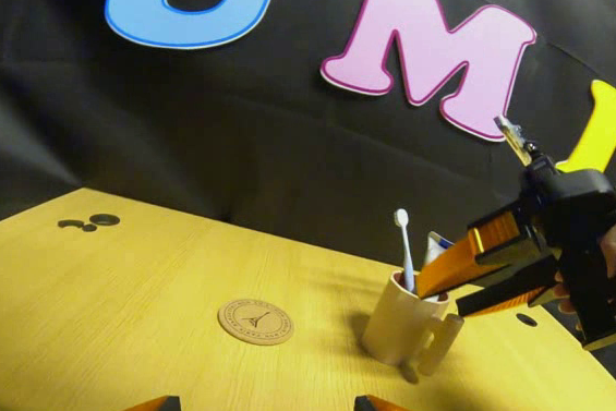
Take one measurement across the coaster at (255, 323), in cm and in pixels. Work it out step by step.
Actual size ≈ 8.7 cm
Edges: (218, 309), (292, 334)
Apparent size = sqrt((292 - 218)^2 + (334 - 309)^2) = 78 px
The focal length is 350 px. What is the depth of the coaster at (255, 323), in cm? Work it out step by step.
Distance = focal length * actual size / apparent size = 350 * 8.7 / 78 = 39.0 cm
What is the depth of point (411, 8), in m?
0.400
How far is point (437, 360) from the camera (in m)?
0.323
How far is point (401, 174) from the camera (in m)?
0.562
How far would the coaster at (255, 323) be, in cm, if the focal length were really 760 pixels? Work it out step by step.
Distance = focal length * actual size / apparent size = 760 * 8.7 / 78 = 84.8 cm
